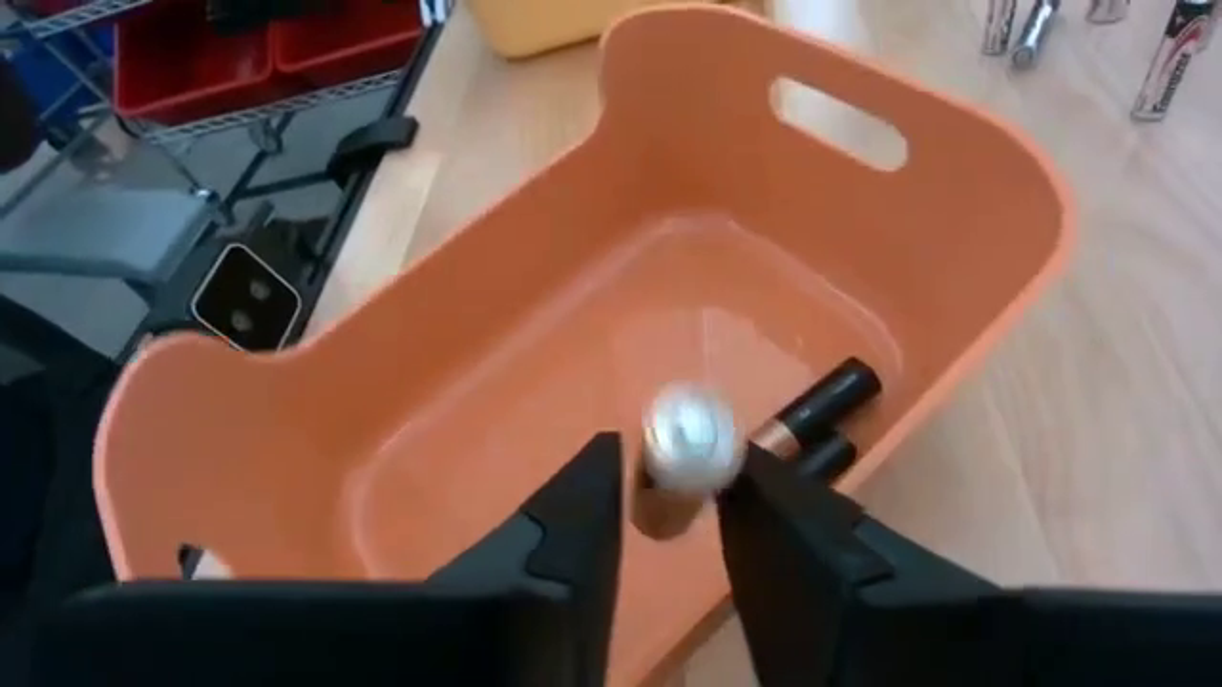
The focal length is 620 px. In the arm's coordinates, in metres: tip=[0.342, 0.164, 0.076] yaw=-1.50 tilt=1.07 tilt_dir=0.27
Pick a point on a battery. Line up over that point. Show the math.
Battery: at (688, 437)
Where the gripper would land: (753, 591)
Gap right in the picture: about 0.007 m, ignoring height (the point only appears left of the landing spot because of the viewpoint)
Gap up in the picture: about -0.012 m, ignoring height (the point only appears above the landing spot because of the viewpoint)
Picture right, in the arm's axes = (cos(yaw), sin(yaw)) = (cos(-1.50), sin(-1.50)) = (0.071, -0.997)
Picture up, in the arm's axes = (-sin(yaw), cos(yaw)) = (0.997, 0.071)
Move = gap right * picture right + gap up * picture up = 0.007 * (0.071, -0.997) + (-0.012) * (0.997, 0.071) = (-0.011, -0.008) m
Goal = tip + move = (0.342, 0.164) + (-0.011, -0.008) = (0.331, 0.156) m
Length of the move = sqrt((-0.011)^2 + (-0.008)^2) = 0.014 m
Already lined up (within 0.02 m)? 0.014 < 0.02, so yes
